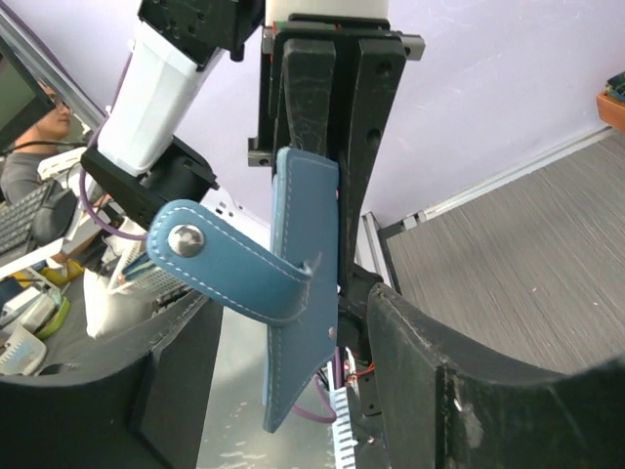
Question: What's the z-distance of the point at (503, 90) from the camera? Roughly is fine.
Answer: Approx. 71 cm

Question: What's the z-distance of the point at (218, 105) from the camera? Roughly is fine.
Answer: Approx. 69 cm

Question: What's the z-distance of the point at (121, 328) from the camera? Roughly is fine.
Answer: Approx. 155 cm

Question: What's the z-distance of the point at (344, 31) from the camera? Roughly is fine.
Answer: Approx. 19 cm

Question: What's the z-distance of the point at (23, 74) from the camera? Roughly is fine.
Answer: Approx. 51 cm

